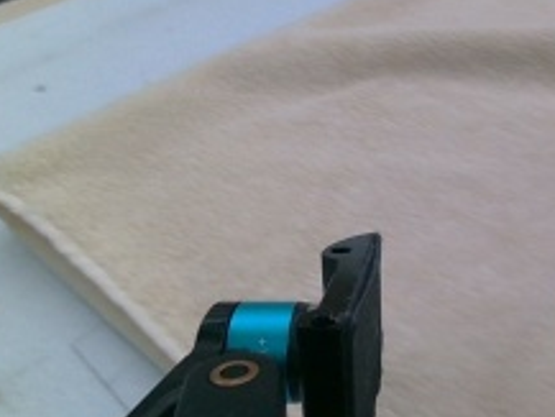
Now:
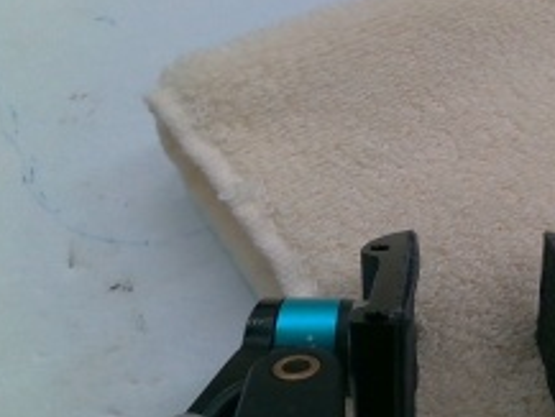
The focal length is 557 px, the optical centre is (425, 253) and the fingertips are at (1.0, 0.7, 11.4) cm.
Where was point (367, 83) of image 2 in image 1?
[106, 151]
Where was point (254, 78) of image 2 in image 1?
[33, 158]
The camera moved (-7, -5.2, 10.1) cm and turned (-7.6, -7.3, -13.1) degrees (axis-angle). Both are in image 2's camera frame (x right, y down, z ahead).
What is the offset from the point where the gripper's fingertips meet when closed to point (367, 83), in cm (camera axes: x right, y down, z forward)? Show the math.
In image 1: (106, 151)
Lens distortion: small
With the camera's turn undone = (106, 151) rotated by (7.6, 7.3, 13.1) degrees = (221, 20)
Shift in x = 221 - 367 = -146 px
Pixels from centre = 221 - 425 = -204 px
Depth = (focal length * move right - pixels from centre * move ahead) / shift = (557 * (-7) - (-204) * 10.1) / (-146) = (-3899 - (-2060.4)) / (-146) = -1838.6 / (-146) = 12.6 cm
Right of the camera = (x - centre x) * depth / focal length = (367 - 425) * 12.6 / 557 = -1.3 cm
Down from the camera = (y - centre y) * depth / focal length = (83 - 253) * 12.6 / 557 = -3.8 cm
Offset = (right, down, depth) - fingertips = (-1.3, -3.8, 12.6) - (1.0, 0.7, 11.4) = (-2.3, -4.5, 1.2) cm
Would the fingertips close on that exact spot? no
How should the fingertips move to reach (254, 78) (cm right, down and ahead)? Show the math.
In image 1: (33, 158)
Lens distortion: small
With the camera's turn undone = (33, 158) rotated by (7.6, 7.3, 13.1) degrees = (155, 14)
Shift in x = 155 - 254 = -99 px
Pixels from centre = 155 - 425 = -270 px
Depth = (focal length * move right - pixels from centre * move ahead) / shift = (557 * (-7) - (-270) * 10.1) / (-99) = (-3899 - (-2727)) / (-99) = -1172 / (-99) = 11.8 cm
Right of the camera = (x - centre x) * depth / focal length = (254 - 425) * 11.8 / 557 = -3.6 cm
Down from the camera = (y - centre y) * depth / focal length = (78 - 253) * 11.8 / 557 = -3.7 cm
Offset = (right, down, depth) - fingertips = (-3.6, -3.7, 11.8) - (1.0, 0.7, 11.4) = (-4.6, -4.4, 0.4) cm
Would the fingertips close on that exact spot? no
